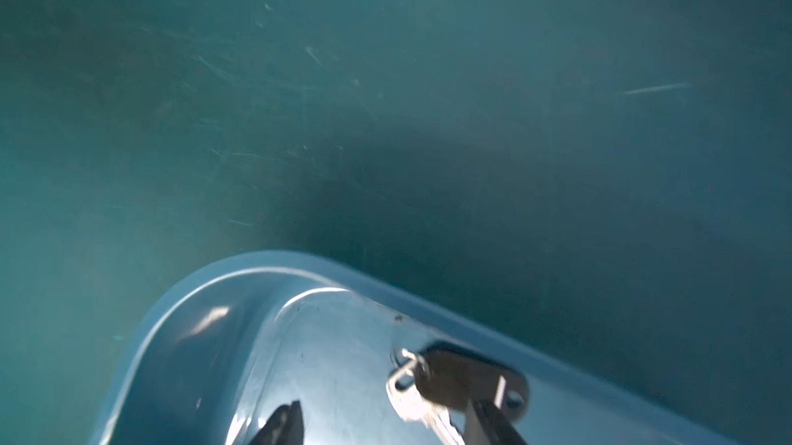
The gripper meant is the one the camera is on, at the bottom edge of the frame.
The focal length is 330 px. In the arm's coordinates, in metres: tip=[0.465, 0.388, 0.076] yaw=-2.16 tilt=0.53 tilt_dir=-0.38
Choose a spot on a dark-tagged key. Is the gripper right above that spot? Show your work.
Dark-tagged key: at (462, 377)
Going straight down, the gripper lands at: (402, 372)
Offset right in the image ≈ 0.026 m
Offset up in the image ≈ -0.001 m
Image right, in the arm's axes = (cos(yaw), sin(yaw)) = (cos(-2.16), sin(-2.16)) = (-0.556, -0.831)
Image up, in the arm's axes = (-sin(yaw), cos(yaw)) = (0.831, -0.556)
Move = offset right × image right + offset up × image up = 0.026 × (-0.556, -0.831) + (-0.001) × (0.831, -0.556) = (-0.015, -0.021) m
Target = tip + move = (0.465, 0.388) + (-0.015, -0.021) = (0.450, 0.367) m
Distance to move = √((-0.015)² + (-0.021)²) = 0.026 m
Lined up (within 0.02 m)? 0.026 ≥ 0.02, so no
